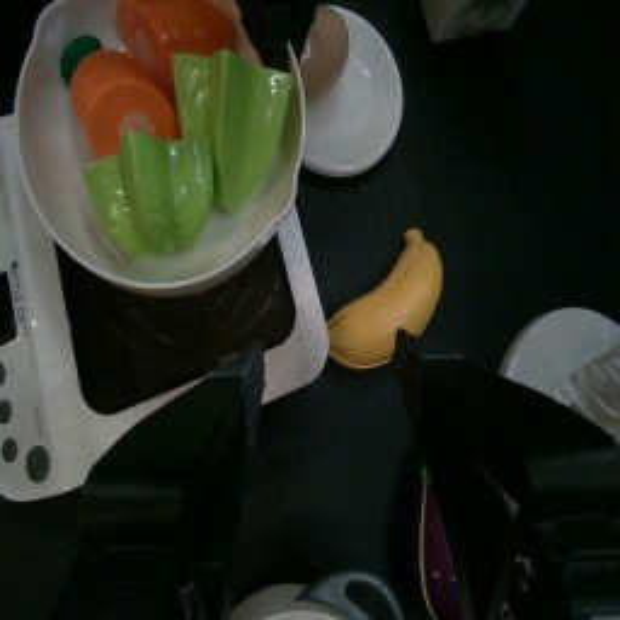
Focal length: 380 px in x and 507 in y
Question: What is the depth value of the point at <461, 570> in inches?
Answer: 4.0 inches

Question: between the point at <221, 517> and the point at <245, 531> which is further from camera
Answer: The point at <245, 531>

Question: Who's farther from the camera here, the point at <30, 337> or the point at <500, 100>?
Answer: The point at <500, 100>

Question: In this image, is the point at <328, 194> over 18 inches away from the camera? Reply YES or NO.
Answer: NO

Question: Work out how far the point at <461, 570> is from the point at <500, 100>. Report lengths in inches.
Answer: 11.3 inches

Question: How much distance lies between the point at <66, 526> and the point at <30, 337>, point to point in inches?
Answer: 3.1 inches

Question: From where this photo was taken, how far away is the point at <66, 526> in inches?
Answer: 7.9 inches

